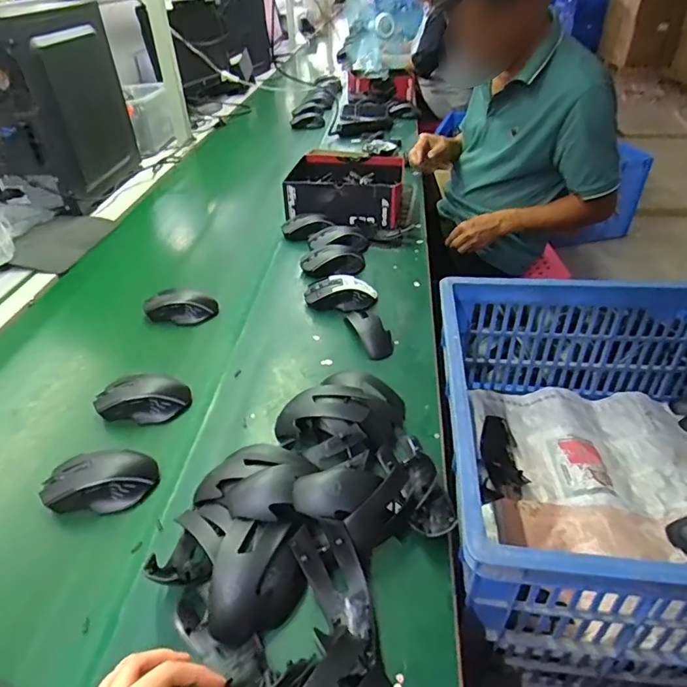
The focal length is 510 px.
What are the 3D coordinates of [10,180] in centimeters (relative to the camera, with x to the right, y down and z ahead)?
(-72.4, -35.4, 110.0)

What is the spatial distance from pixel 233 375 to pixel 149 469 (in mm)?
177

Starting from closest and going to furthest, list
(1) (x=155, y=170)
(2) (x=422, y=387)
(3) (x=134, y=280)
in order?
(2) (x=422, y=387)
(3) (x=134, y=280)
(1) (x=155, y=170)

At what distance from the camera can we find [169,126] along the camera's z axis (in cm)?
155.7

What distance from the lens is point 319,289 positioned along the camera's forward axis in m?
0.830

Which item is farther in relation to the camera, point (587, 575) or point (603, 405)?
point (603, 405)

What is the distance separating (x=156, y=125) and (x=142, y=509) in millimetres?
1313

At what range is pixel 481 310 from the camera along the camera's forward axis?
31.30 inches

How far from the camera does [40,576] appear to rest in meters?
0.501

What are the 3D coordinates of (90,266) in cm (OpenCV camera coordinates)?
(-49.1, -15.0, 98.2)

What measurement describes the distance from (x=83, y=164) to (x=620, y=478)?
1.351 m

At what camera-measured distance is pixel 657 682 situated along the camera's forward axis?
538mm

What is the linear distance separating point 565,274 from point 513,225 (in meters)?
0.352

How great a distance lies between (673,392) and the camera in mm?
880

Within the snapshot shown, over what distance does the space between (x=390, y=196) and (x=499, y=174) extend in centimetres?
39.5

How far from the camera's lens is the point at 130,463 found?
56.4cm

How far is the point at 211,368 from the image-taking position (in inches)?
28.62

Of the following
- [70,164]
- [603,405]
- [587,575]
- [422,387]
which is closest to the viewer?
[587,575]

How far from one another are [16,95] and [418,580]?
1146mm

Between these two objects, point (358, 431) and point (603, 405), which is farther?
point (603, 405)

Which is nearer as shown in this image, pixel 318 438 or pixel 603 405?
pixel 318 438

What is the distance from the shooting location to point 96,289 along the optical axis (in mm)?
915

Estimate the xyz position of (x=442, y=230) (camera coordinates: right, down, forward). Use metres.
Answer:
(0.268, -0.307, 1.373)
